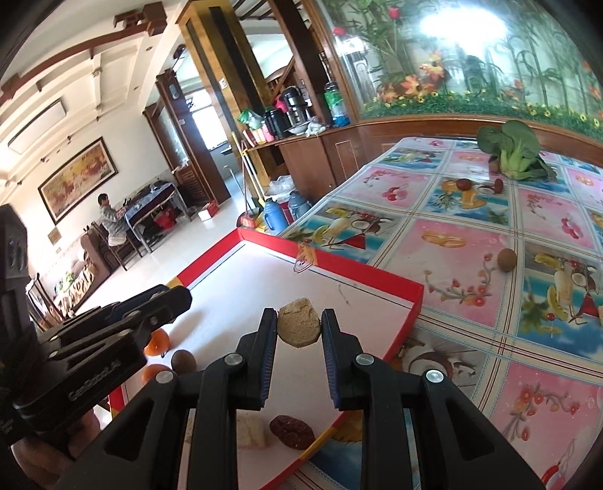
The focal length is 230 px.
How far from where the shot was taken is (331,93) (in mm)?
1139

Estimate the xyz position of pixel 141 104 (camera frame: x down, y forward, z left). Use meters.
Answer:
(-2.970, 3.058, 3.115)

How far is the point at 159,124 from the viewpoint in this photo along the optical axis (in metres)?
3.411

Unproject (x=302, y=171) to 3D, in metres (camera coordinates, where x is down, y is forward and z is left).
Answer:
(-0.594, 1.585, -0.025)

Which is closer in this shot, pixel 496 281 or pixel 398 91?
pixel 496 281

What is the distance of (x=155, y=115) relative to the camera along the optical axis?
10.759 feet

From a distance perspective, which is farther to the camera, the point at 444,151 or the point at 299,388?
the point at 444,151

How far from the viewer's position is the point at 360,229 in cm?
28.5

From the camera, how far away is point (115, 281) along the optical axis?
2.689 meters

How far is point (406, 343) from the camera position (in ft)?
0.497

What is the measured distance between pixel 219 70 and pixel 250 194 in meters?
1.352

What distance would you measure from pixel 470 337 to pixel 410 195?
241 millimetres

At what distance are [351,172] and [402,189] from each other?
1.182 meters

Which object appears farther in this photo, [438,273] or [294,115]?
[294,115]

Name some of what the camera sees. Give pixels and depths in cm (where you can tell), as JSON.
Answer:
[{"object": "green leafy vegetable", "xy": [516, 150]}, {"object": "brown round fruit", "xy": [506, 259]}, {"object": "white chunk", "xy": [250, 430], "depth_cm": 10.5}, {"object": "flowered tablecloth", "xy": [460, 241], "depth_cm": 20.8}, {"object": "red date", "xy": [292, 432], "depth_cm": 10.6}]

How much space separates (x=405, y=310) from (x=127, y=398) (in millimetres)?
289

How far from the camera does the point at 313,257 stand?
0.225 meters

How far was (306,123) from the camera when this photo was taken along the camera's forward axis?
1.332m
